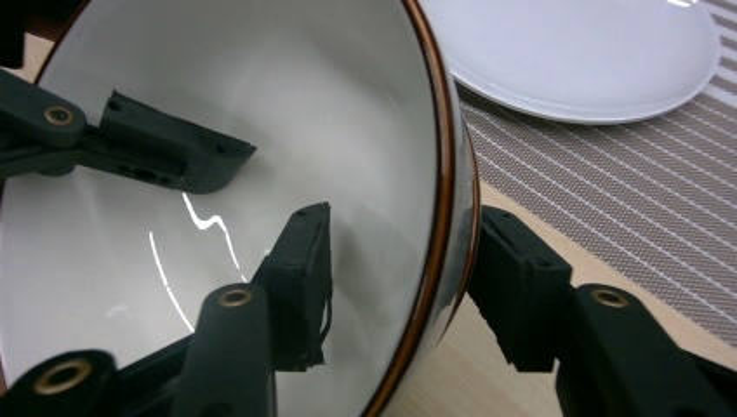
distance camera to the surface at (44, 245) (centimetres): 12.5
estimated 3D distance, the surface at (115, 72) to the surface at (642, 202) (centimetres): 25.1
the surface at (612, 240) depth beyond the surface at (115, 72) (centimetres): 5.7
